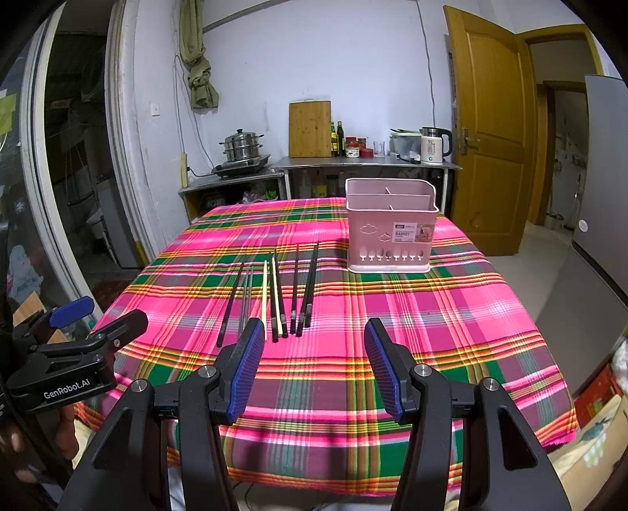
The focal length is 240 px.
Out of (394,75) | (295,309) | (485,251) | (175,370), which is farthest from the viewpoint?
(485,251)

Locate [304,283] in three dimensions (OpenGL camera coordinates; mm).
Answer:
(-14, -31, -393)

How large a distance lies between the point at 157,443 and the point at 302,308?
29.1 centimetres

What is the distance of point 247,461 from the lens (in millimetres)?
161

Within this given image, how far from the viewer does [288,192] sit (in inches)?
57.15

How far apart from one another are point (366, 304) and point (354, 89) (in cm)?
175.8

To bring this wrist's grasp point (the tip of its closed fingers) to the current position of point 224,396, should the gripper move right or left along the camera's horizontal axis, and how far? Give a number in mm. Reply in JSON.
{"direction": "left", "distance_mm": 29}

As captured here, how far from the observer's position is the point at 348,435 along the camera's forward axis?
0.182 metres

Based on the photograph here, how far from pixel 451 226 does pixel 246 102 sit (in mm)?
1761

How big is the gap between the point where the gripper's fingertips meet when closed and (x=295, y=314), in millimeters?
204

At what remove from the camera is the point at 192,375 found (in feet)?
0.231

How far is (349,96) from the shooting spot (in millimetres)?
1466

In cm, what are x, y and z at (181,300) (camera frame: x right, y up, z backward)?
(-23.0, -6.4, -37.8)

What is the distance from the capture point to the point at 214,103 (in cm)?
148.8

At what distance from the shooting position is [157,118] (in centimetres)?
107.2

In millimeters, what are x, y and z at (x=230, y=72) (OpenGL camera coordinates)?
(-650, 1516, -1382)

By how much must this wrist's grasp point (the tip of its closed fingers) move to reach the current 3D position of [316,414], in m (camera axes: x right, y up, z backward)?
(0.003, -0.111, -0.075)

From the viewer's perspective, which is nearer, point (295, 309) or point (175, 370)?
point (175, 370)

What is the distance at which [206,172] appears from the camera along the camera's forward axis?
5.638 feet

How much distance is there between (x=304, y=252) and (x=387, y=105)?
1.633 m

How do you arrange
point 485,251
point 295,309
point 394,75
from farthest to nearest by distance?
point 485,251, point 394,75, point 295,309

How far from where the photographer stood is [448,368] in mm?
225

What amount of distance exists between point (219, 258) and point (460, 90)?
1.704 m

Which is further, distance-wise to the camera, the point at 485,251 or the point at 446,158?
the point at 485,251

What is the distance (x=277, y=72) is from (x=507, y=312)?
1.981 m

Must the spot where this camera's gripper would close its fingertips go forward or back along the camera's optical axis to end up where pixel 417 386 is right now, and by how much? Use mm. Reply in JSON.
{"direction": "back", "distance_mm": 60}

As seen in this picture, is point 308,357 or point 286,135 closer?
point 308,357
